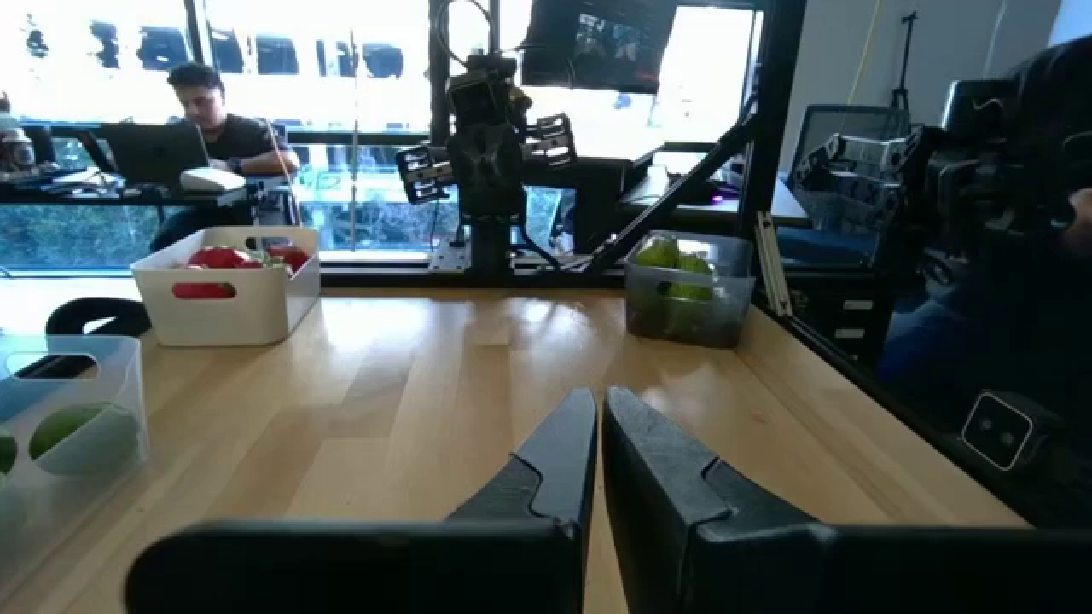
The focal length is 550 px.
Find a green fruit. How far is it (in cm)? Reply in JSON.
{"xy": [74, 417], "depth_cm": 34.2}
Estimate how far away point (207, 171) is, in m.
2.044
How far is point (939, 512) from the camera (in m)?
0.361
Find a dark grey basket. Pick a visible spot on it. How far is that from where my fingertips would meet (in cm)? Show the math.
Where the fingertips would meet: pixel (602, 408), depth ≈ 11.0 cm
Dark grey basket: pixel (703, 323), depth ≈ 59.7 cm
Ahead = object depth - fingertip depth = 59.7 - 11.0 = 48.7 cm
Right of the fingertips ≈ 15.5 cm
Down from the fingertips ≈ -0.7 cm
Total distance = sqrt(ahead^2 + right^2 + down^2) = sqrt(48.7^2 + 15.5^2 + (-0.7)^2) = 51.1 cm
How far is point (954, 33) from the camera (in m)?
3.197
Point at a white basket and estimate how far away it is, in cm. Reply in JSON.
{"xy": [251, 318], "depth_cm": 55.6}
